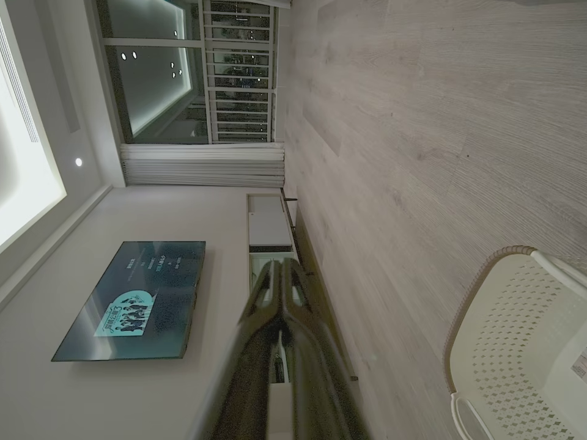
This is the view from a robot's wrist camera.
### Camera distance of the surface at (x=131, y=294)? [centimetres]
That's 204 cm.

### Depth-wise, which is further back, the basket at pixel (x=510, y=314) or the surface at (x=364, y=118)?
The surface at (x=364, y=118) is further away.

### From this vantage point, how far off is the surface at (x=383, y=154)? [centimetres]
Depth: 115 cm.

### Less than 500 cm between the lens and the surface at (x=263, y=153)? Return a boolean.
True

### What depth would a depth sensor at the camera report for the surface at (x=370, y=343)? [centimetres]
Maybe 132 cm.

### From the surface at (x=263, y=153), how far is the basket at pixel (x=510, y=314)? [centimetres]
My estimate is 387 cm.

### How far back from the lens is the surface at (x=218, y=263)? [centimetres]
Approximately 257 cm.

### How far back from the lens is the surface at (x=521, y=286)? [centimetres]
Estimated at 46 cm.

